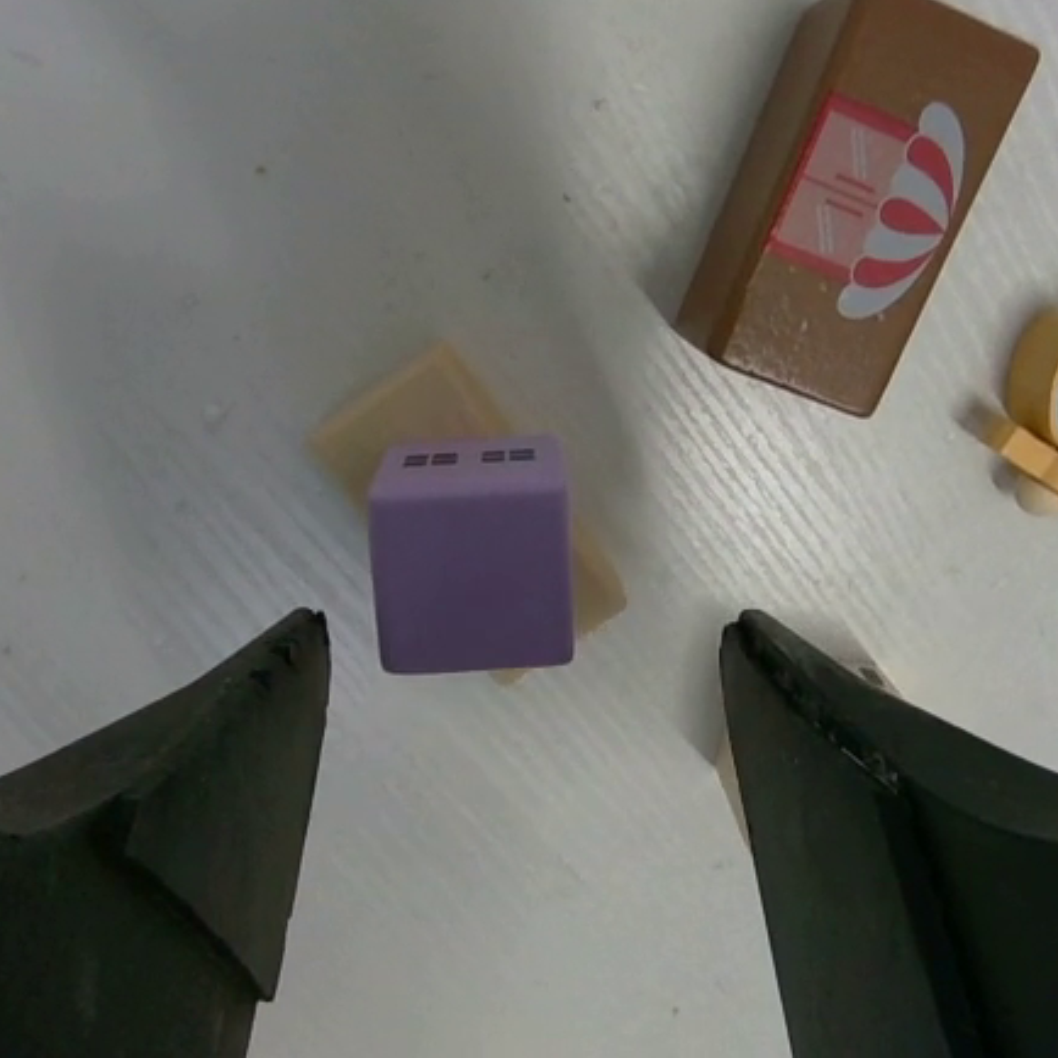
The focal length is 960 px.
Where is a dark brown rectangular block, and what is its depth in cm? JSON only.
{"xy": [895, 96], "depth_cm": 13.9}
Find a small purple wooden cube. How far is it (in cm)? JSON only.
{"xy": [466, 527], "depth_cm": 14.3}
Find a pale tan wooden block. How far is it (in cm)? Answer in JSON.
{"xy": [435, 398], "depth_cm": 16.6}
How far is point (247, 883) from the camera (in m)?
0.105
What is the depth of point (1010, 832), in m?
0.063
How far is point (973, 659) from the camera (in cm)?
20.0
